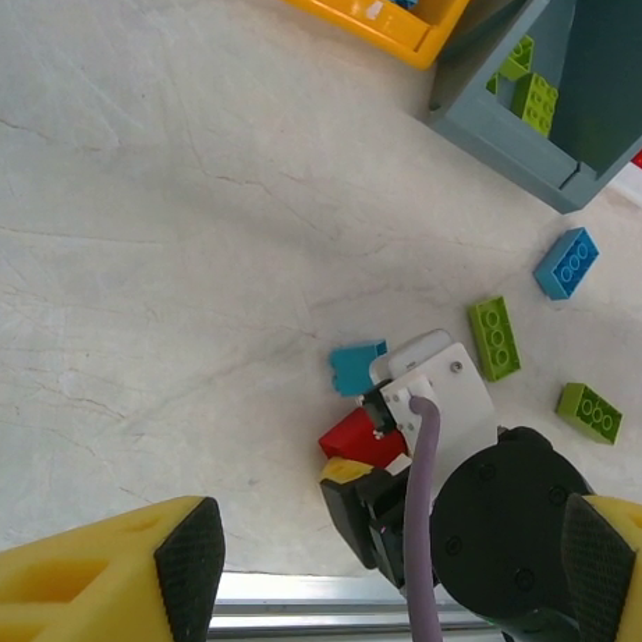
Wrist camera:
- Gripper shoves the lime green brick at (500, 361) sideways, camera view: which way does it go, left or right?
- Right.
- Sweeping your eyes across from the left edge, would the lime green brick at (500, 361) be seen before or after the midpoint?
- After.
